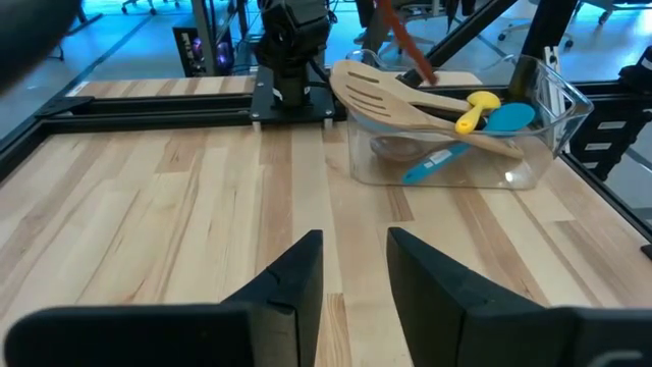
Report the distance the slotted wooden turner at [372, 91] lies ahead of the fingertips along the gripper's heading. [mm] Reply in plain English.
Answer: Looking down the gripper's axis, the fingertips are behind the slotted wooden turner at [372, 91] by 241 mm.
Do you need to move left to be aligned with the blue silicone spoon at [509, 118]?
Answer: nope
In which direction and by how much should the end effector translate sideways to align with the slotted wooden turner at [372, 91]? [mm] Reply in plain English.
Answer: Lining my fingers up with the slotted wooden turner at [372, 91] takes a sideways move of 32 mm to the right.
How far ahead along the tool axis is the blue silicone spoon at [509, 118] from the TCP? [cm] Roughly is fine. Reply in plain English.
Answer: The fingertips would draw level with the blue silicone spoon at [509, 118] after a forward move of 33 cm.
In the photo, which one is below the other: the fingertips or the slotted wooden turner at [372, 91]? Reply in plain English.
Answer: In the photo, the fingertips are below the slotted wooden turner at [372, 91].
